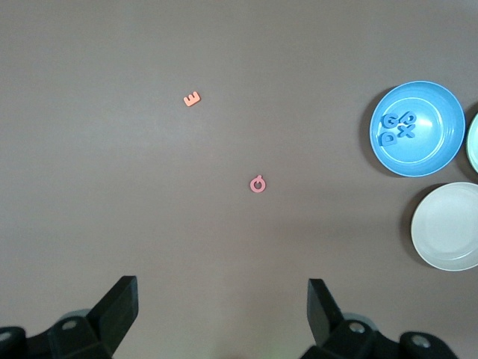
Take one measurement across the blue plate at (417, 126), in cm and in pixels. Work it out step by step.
Real size ≈ 19.6 cm
Edges: (410, 83), (424, 175)
Size in the image = √((424 − 410)² + (175 − 83)²) = 93 px
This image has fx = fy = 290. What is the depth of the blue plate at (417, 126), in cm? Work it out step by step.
Distance from the camera = focal length × real size ÷ size in the image = 290 × 19.6 ÷ 93 = 61.1 cm
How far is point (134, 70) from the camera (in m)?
0.62
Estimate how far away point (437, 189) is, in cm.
61.1
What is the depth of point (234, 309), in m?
0.68
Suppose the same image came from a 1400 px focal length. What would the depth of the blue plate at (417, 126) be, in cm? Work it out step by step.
Distance from the camera = focal length × real size ÷ size in the image = 1400 × 19.6 ÷ 93 = 295.1 cm
